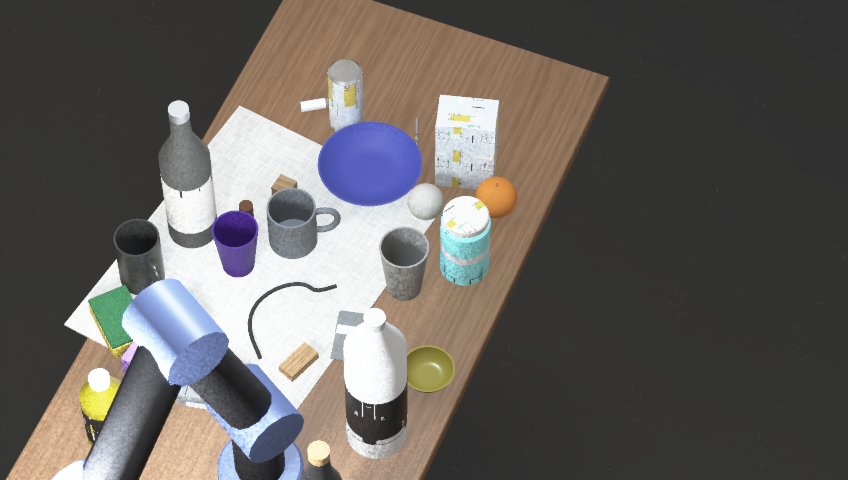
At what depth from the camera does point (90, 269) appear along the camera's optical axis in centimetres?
450.9

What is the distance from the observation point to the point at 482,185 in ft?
12.451

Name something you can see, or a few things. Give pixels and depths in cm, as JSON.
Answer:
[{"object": "sponge", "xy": [111, 318], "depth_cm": 367.2}, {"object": "jar", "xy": [465, 240], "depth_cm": 365.0}]

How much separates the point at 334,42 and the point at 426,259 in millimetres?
518

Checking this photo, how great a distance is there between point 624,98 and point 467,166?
39.13 inches

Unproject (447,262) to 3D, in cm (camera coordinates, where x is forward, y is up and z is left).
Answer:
(371.5, -3.4, -3.5)

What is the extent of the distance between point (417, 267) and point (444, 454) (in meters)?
0.727

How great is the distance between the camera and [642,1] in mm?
4871

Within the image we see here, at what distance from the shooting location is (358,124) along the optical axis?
388.3 cm

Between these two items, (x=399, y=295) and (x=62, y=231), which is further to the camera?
(x=62, y=231)

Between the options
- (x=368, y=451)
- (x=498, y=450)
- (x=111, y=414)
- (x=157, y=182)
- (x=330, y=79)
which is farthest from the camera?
(x=157, y=182)

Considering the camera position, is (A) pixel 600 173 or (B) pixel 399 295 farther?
(A) pixel 600 173

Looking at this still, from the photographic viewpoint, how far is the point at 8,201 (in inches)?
180.82

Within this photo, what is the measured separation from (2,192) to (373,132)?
100.6 centimetres

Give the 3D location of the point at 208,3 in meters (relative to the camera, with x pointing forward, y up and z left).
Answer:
(4.862, 0.463, 0.422)

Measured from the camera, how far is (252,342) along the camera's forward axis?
368.4 cm

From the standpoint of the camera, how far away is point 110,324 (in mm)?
3667

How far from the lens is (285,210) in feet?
12.432
